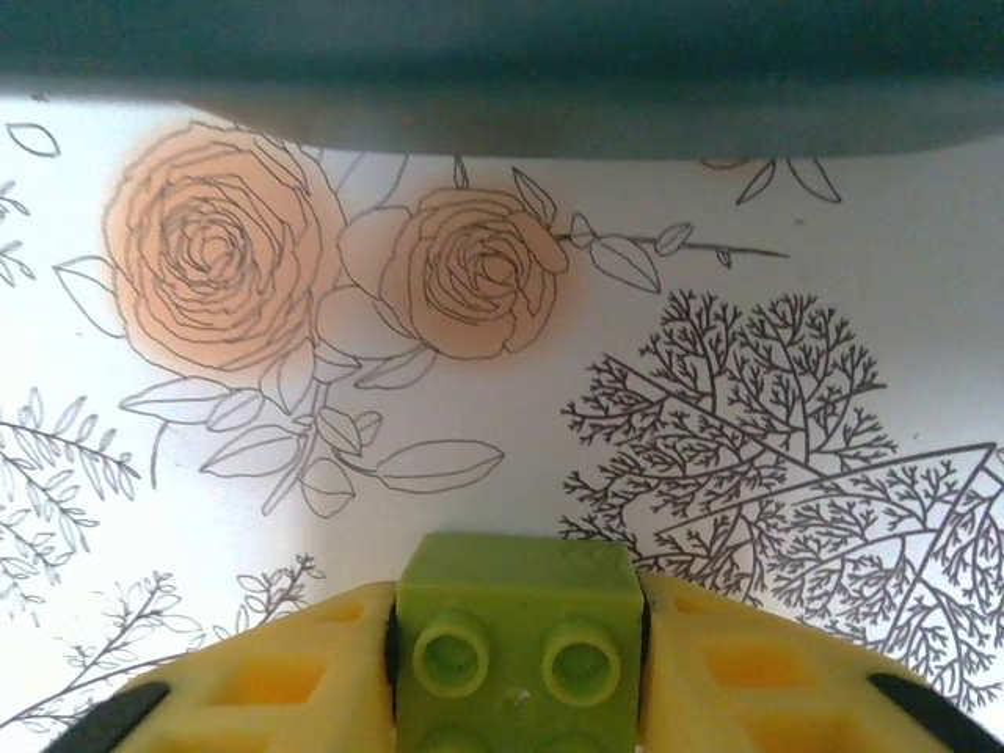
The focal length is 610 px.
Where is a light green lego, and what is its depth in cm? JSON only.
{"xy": [518, 606], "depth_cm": 7.9}
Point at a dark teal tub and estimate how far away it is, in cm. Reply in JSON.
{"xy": [502, 79], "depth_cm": 8.6}
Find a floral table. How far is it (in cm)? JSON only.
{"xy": [785, 314], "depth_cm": 8.9}
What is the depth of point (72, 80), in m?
0.097
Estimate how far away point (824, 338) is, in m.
0.089
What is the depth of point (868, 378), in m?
0.089
